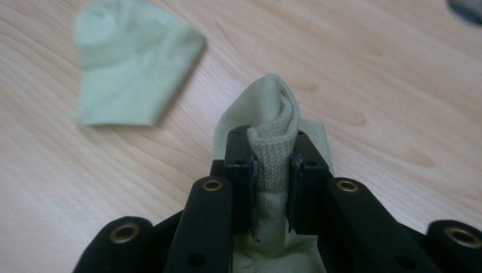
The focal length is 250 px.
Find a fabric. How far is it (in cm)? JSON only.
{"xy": [139, 47], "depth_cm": 19.2}
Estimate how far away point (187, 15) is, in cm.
20.7
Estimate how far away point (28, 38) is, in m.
0.193
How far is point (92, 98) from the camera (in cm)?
17.5
